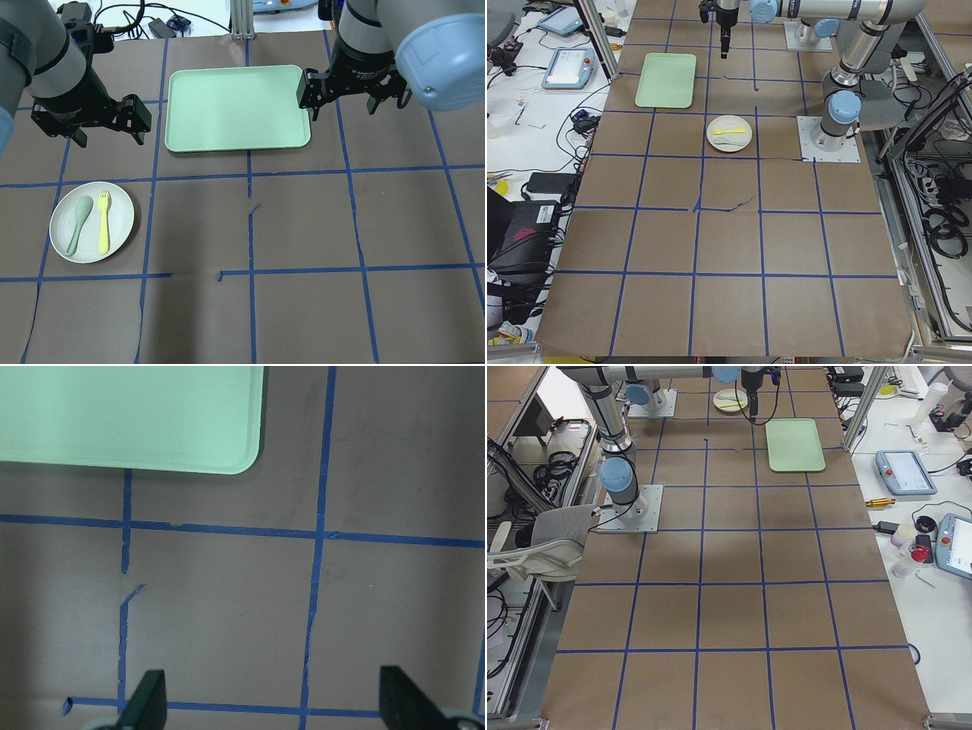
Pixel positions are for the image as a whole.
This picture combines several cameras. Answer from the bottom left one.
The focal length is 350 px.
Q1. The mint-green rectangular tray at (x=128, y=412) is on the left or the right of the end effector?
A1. Left.

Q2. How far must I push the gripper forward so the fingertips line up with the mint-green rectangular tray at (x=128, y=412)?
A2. Approx. 11.0in.

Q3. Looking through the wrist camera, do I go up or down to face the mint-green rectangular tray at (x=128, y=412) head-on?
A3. Up.

